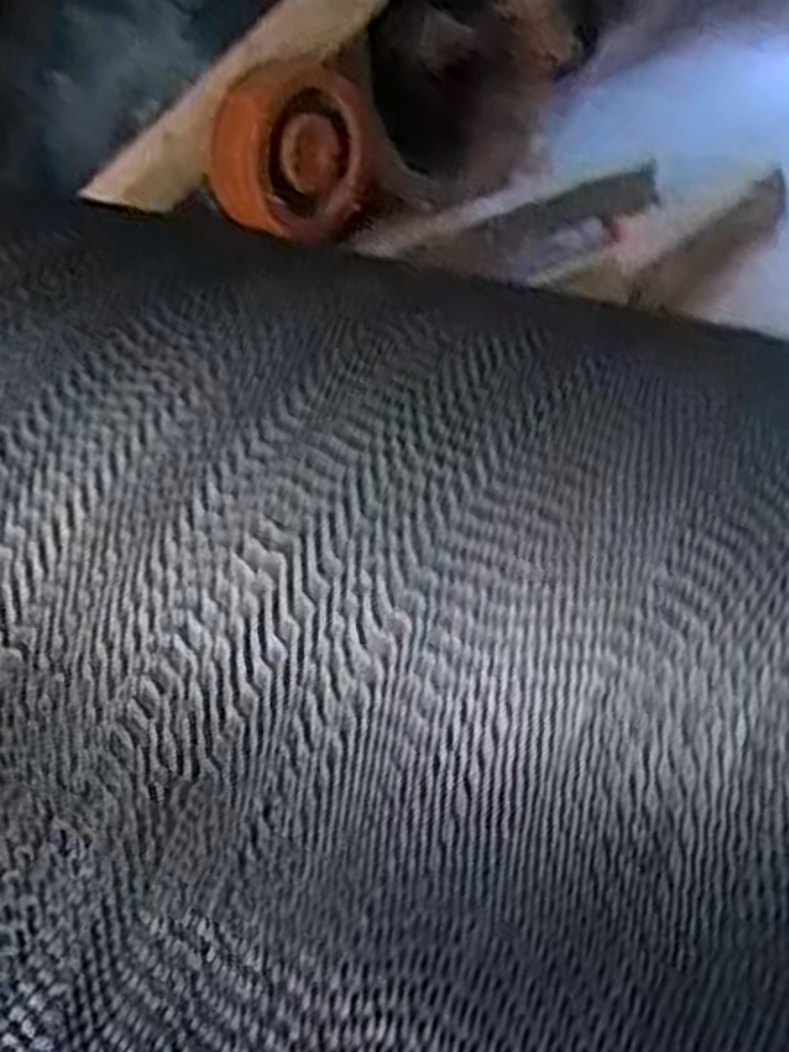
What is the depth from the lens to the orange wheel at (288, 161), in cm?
176.7
